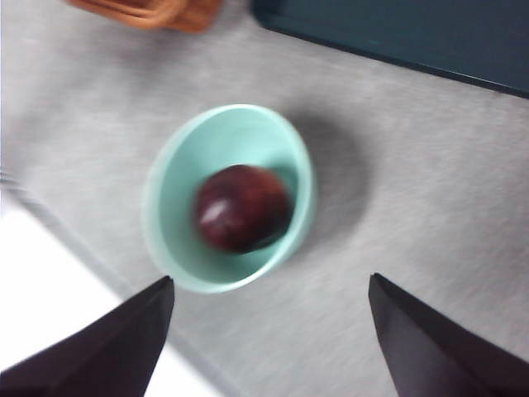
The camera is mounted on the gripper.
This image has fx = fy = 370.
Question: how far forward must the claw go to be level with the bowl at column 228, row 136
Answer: 0.174 m.

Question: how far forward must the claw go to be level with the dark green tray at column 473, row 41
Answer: 0.153 m.

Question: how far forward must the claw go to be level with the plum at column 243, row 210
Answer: 0.109 m.

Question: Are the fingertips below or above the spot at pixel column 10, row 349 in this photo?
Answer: Above.

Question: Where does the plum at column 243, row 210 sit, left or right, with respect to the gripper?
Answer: Left.

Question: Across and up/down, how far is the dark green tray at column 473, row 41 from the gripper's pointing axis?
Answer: 0.127 m right; 0.078 m up.

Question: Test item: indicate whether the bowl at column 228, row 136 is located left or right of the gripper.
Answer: Left.

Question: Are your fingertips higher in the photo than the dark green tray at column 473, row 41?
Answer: No.

